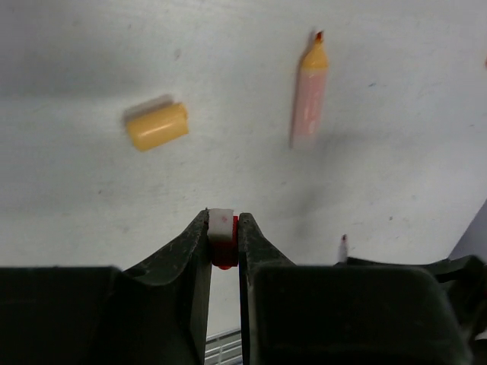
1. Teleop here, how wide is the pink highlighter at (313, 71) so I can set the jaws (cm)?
2.2 cm
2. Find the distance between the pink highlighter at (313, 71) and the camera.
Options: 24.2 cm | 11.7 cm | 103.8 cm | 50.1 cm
24.2 cm
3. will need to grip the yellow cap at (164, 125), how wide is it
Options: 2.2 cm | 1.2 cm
2.2 cm
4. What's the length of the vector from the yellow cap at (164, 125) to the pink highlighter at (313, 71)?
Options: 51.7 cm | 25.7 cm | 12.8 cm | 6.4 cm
12.8 cm
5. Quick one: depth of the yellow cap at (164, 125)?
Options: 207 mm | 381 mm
207 mm
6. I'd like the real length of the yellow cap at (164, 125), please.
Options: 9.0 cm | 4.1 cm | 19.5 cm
4.1 cm
